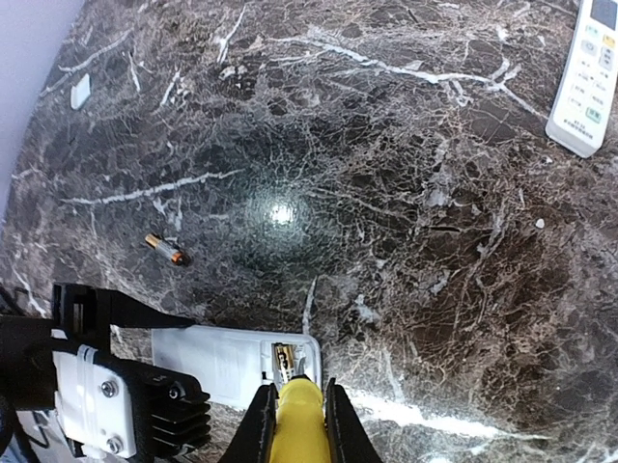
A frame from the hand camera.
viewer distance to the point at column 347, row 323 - 19.4 centimeters
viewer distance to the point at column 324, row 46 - 22.8 centimeters
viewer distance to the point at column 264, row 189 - 22.9 centimeters
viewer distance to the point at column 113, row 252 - 28.4 centimeters
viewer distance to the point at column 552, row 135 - 15.4 centimeters
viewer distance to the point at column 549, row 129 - 15.3 centimeters
